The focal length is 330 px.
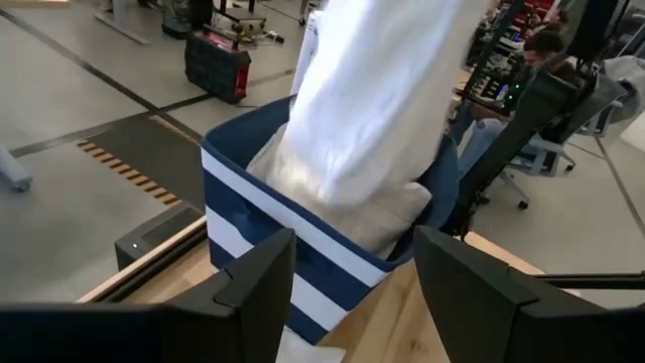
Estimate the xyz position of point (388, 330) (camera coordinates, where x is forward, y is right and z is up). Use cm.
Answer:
(55.5, 10.9, -24.9)

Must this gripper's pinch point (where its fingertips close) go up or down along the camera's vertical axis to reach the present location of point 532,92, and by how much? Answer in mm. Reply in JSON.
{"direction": "up", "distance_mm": 167}

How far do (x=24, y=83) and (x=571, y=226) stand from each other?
4084 mm

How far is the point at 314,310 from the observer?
42.1 cm

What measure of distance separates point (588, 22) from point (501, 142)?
0.203 m

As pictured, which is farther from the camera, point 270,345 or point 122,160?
point 122,160

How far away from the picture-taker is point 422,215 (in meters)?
0.449

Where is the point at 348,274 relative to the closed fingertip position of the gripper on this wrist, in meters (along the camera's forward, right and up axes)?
(0.241, 0.015, -0.078)

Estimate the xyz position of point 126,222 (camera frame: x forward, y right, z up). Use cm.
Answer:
(151.1, -92.5, -17.7)

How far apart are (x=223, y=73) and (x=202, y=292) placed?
2764mm

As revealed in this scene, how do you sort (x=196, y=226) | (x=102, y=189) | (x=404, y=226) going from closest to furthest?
(x=404, y=226), (x=196, y=226), (x=102, y=189)

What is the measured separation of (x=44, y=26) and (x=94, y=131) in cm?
168.3

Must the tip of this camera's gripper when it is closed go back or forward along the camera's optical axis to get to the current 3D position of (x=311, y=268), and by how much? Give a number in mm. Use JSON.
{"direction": "forward", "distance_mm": 268}

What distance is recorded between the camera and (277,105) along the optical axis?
18.74 inches

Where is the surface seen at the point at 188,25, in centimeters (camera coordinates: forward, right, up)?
(345.6, -145.0, 169.3)

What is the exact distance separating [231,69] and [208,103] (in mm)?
330

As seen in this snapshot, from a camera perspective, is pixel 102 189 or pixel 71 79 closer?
pixel 102 189

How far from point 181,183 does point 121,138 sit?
526 millimetres

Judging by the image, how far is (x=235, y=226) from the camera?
415mm

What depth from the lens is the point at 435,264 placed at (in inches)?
3.49

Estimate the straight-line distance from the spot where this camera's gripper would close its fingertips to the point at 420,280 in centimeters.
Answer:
2.4

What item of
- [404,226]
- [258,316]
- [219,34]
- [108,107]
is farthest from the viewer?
[219,34]

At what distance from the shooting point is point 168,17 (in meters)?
3.411

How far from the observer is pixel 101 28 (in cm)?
308.3

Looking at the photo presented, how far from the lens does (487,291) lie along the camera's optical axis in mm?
66

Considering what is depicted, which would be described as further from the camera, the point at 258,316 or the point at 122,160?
the point at 122,160

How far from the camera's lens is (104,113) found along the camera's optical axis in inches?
82.62
